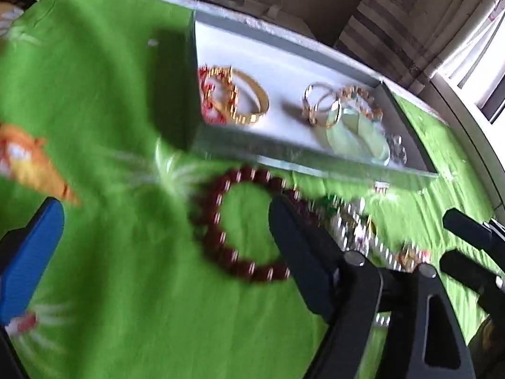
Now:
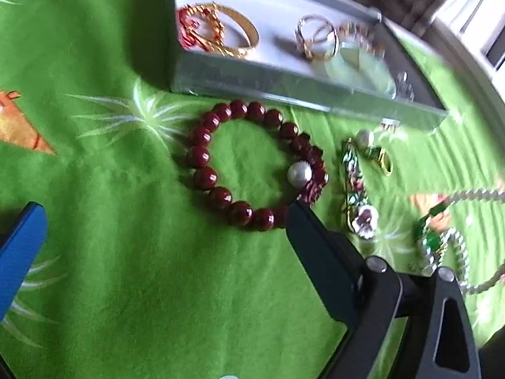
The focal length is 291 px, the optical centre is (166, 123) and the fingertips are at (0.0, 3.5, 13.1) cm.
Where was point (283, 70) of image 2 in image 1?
[288, 141]
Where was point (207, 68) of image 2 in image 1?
[222, 135]
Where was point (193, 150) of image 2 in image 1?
[206, 209]
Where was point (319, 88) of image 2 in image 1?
[319, 156]
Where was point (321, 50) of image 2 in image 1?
[324, 117]
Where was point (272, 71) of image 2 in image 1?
[279, 141]
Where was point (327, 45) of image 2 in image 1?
[330, 113]
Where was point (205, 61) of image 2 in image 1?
[220, 129]
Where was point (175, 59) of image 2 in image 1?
[194, 125]
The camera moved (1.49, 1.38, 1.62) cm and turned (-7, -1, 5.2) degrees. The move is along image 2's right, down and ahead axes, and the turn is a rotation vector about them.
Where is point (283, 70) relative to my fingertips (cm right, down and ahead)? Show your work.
Match in image 1: (288, 141)
Lens distortion: too large to triangulate
Depth by eye ≈ 15.6 cm
Right of the camera ≈ 6.7 cm
Down from the camera ≈ -3.1 cm
Offset = (right, down, depth) - fingertips = (6.7, -3.1, 15.6) - (0.0, 3.5, 13.1) = (6.7, -6.6, 2.5) cm
Between the fingers? no
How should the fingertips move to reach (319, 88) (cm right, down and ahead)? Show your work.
Match in image 1: (319, 156)
Lens distortion: too large to triangulate
Depth by eye ≈ 16.6 cm
Right of the camera ≈ 9.7 cm
Down from the camera ≈ -2.3 cm
Offset = (right, down, depth) - fingertips = (9.7, -2.3, 16.6) - (0.0, 3.5, 13.1) = (9.7, -5.8, 3.5) cm
Between the fingers? no
